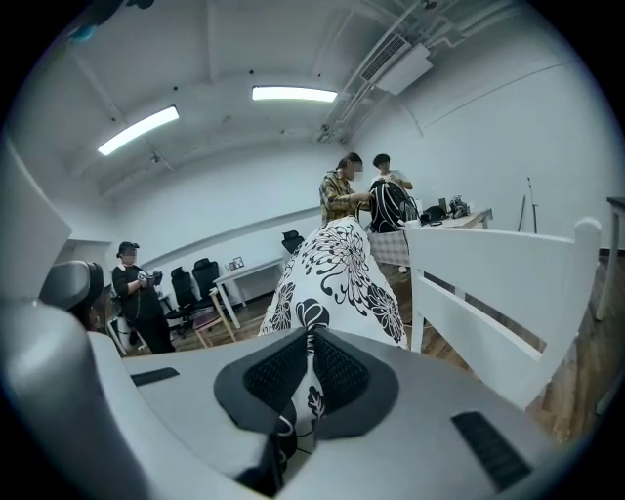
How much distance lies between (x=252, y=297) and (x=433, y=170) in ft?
13.101

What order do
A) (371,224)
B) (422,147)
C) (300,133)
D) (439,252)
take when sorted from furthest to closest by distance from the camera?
1. (300,133)
2. (422,147)
3. (371,224)
4. (439,252)

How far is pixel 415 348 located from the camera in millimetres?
361

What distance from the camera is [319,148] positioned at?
119.20 inches

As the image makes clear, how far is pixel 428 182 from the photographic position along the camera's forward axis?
2.015 metres

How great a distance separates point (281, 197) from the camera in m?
2.768

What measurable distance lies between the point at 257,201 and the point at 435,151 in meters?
3.234

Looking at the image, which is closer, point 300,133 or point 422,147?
point 422,147

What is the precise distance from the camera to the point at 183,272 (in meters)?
2.114

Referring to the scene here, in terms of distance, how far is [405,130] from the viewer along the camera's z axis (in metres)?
1.930

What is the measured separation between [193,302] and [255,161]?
9.215ft

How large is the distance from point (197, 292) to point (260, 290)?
1.177 meters

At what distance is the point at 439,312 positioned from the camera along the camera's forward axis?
0.791 feet

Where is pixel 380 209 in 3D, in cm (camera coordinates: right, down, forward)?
(48.1, -30.9, 97.4)

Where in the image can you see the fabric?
(310,391)

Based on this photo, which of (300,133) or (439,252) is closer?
(439,252)

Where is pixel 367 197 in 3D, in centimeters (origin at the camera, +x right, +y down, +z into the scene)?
(41.3, -41.6, 103.5)

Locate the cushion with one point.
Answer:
(338, 278)

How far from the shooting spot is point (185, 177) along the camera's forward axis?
6.737 ft
